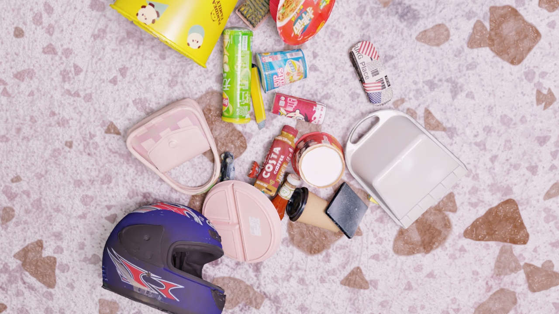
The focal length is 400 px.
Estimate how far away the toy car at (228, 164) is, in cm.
102.0
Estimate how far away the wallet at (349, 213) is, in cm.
101.3
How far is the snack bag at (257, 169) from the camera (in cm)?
102.9
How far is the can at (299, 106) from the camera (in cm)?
98.4
